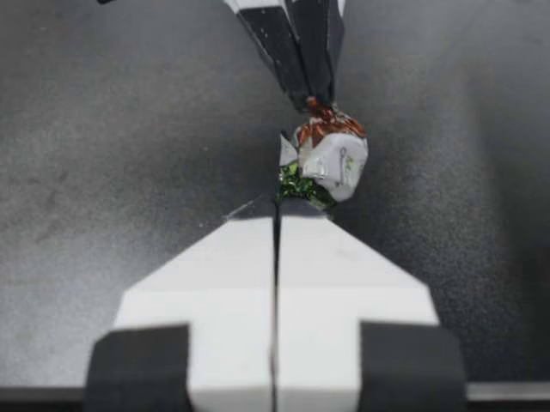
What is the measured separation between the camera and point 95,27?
48.5 cm

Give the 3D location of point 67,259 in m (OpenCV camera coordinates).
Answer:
(-0.146, 0.033, 0.390)

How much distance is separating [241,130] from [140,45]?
0.430 ft

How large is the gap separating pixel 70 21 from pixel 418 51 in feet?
1.006

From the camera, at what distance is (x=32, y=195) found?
0.417 metres

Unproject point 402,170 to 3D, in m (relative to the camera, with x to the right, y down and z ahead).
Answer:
(0.091, -0.031, 0.383)

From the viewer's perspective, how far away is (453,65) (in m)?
0.416

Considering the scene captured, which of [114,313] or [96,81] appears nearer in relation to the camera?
[114,313]

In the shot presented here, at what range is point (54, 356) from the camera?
361 millimetres

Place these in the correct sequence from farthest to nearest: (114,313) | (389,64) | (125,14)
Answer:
1. (125,14)
2. (389,64)
3. (114,313)

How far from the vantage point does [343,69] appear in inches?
16.85

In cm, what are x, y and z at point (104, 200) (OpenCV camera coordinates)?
(-12.5, -1.0, 40.7)

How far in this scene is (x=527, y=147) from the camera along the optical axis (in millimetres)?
378

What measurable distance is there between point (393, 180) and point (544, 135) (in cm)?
11.0

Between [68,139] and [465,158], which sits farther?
[68,139]

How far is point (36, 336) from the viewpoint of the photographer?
369mm

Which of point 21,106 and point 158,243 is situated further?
point 21,106

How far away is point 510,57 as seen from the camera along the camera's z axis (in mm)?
412

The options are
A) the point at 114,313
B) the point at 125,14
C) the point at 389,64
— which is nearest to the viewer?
the point at 114,313

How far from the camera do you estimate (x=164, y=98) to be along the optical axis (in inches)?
17.31

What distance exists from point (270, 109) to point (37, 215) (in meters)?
0.193

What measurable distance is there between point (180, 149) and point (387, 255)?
17.4 centimetres

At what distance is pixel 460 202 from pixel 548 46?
151mm
